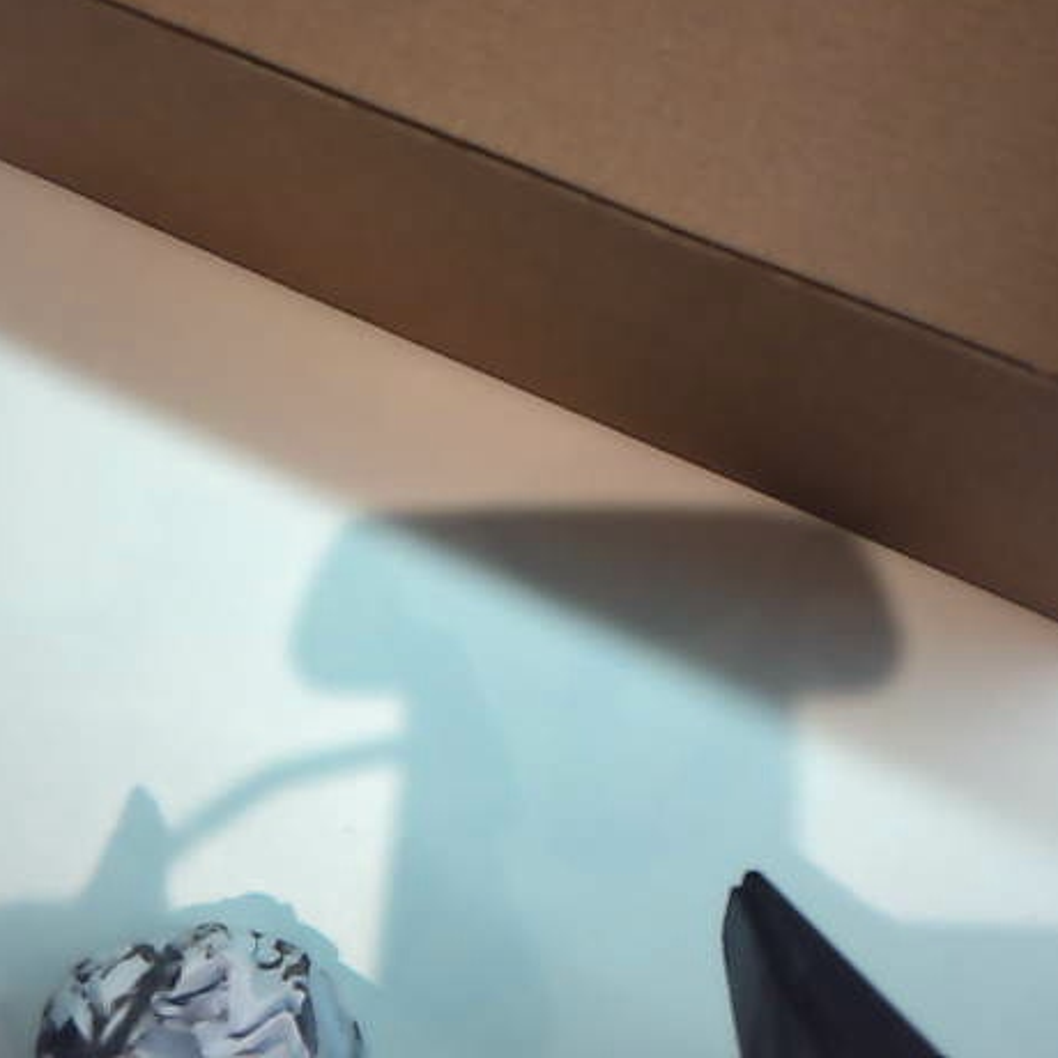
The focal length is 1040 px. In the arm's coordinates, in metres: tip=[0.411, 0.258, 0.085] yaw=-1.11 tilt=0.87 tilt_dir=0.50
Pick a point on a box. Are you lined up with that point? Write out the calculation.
Box: pixel (810, 219)
Spot straight below the gripper: (396, 888)
Gap right in the image ≈ 0.062 m
Gap up in the image ≈ 0.098 m
Image right, in the arm's axes = (cos(yaw), sin(yaw)) = (cos(-1.11), sin(-1.11)) = (0.445, -0.896)
Image up, in the arm's axes = (-sin(yaw), cos(yaw)) = (0.896, 0.445)
Move = gap right * image right + gap up * image up = 0.062 * (0.445, -0.896) + 0.098 * (0.896, 0.445) = (0.115, -0.012) m
Target = tip + move = (0.411, 0.258) + (0.115, -0.012) = (0.526, 0.246) m
Length of the move = sqrt(0.115^2 + (-0.012)^2) = 0.116 m
Lined up (within 0.02 m)? 0.116 >= 0.02, so no
